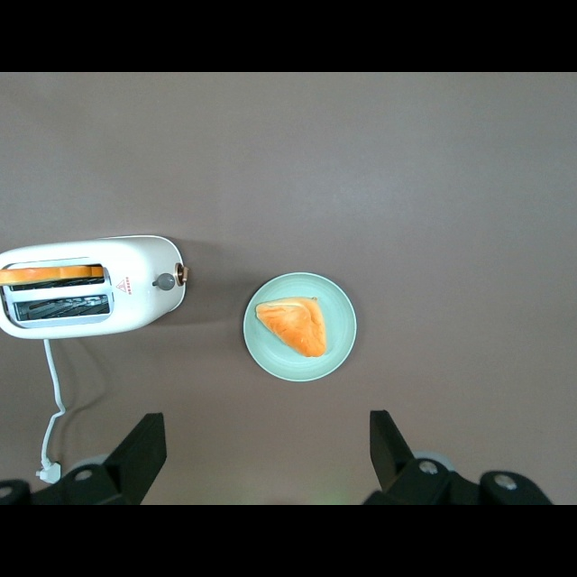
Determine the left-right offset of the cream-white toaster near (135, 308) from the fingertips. 8.0 in left
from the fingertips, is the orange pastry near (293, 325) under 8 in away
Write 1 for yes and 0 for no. 0
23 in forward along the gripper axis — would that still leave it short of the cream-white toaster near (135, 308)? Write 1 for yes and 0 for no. 0
